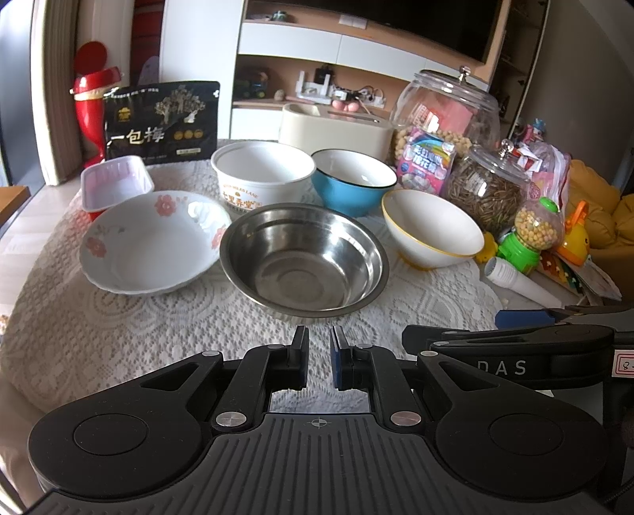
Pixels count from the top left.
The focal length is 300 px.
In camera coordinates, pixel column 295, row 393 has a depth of 9.3 in.
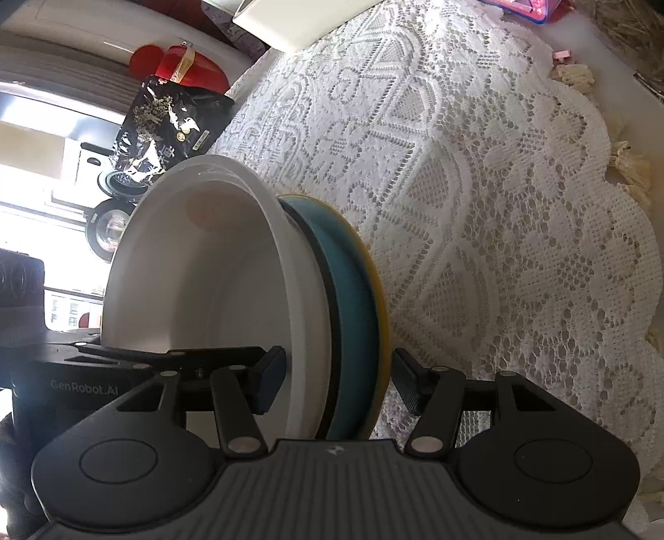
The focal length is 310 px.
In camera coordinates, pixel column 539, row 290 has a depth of 4.7 in.
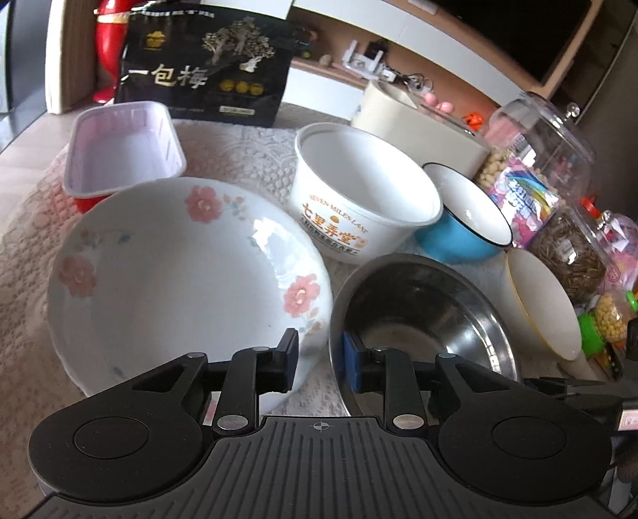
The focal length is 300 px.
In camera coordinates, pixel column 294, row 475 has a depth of 1.7 in.
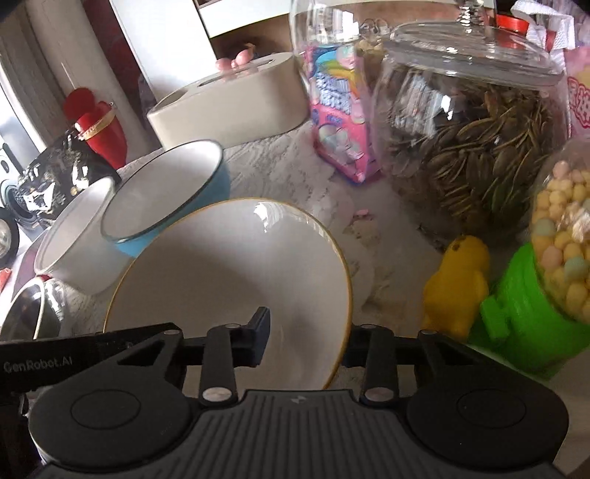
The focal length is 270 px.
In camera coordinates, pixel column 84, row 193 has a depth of 11.1 in.
